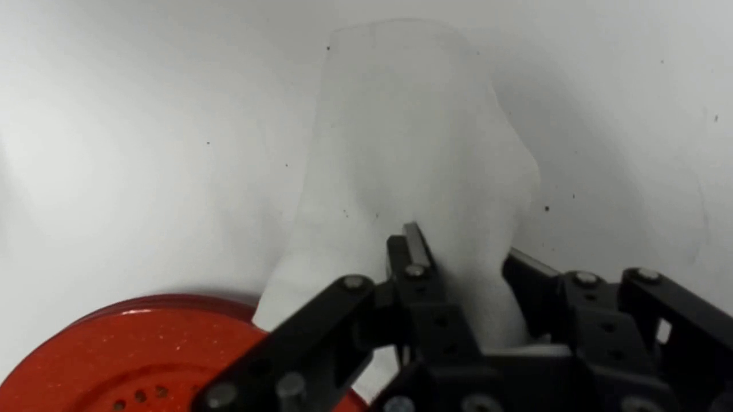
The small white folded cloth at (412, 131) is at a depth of 16.1 cm.
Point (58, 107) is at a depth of 25.8 cm.
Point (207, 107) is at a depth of 24.8 cm.
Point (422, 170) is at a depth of 15.6 cm.
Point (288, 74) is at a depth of 24.2 cm.
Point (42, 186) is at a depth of 26.3 cm.
